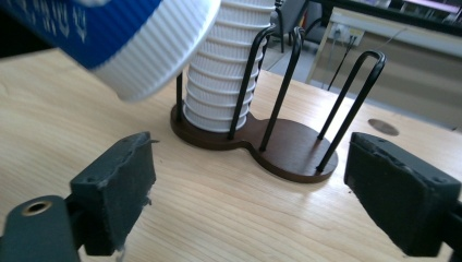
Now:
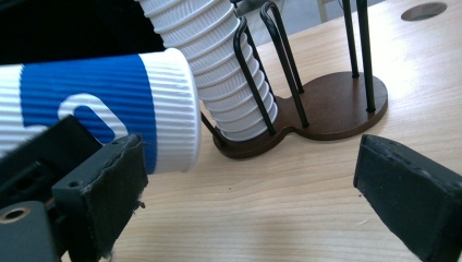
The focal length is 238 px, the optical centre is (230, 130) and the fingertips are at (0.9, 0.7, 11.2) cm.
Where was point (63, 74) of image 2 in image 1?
out of view
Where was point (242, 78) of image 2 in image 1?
[240, 71]
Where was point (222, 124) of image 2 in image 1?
[191, 100]
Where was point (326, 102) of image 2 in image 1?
[287, 141]
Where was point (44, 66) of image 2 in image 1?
out of view
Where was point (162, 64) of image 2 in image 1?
out of view
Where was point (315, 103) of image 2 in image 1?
[279, 137]
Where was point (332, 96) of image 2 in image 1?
[294, 141]
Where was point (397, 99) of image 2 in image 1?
[339, 175]
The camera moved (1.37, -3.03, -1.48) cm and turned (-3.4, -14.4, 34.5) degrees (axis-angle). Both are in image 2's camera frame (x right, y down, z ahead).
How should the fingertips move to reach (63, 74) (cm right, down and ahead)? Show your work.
Match in image 1: out of view, so can't triangulate
Depth by eye: about 10.9 cm
Right of the camera = (x - centre x) * depth / focal length = (63 - 230) * 10.9 / 238 = -7.6 cm
Down from the camera = (y - centre y) * depth / focal length = (74 - 130) * 10.9 / 238 = -2.6 cm
Offset = (right, down, depth) - fingertips = (-7.6, -2.6, 10.9) - (0.9, 0.7, 11.2) = (-8.5, -3.3, -0.3) cm
Would the fingertips close on that exact spot? no
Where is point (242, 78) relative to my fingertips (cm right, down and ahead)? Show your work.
Match in image 1: (240, 71)
Lens distortion: small
With the camera's turn undone = (240, 71) rotated by (3.4, 14.4, -34.5) degrees = (257, 42)
Parallax in y = 42 - 78 = -36 px
Pixels from centre = 42 - 130 = -88 px
Depth = (focal length * move down - pixels from centre * move ahead) / parallax = (238 * (-3.03) - (-88) * (-1.48)) / (-36) = (-721.14 - 130.24) / (-36) = -851.38 / (-36) = 23.6 cm
Right of the camera = (x - centre x) * depth / focal length = (242 - 230) * 23.6 / 238 = 1.2 cm
Down from the camera = (y - centre y) * depth / focal length = (78 - 130) * 23.6 / 238 = -5.2 cm
Offset = (right, down, depth) - fingertips = (1.2, -5.2, 23.6) - (0.9, 0.7, 11.2) = (0.3, -5.9, 12.4) cm
Would the fingertips close on that exact spot? no
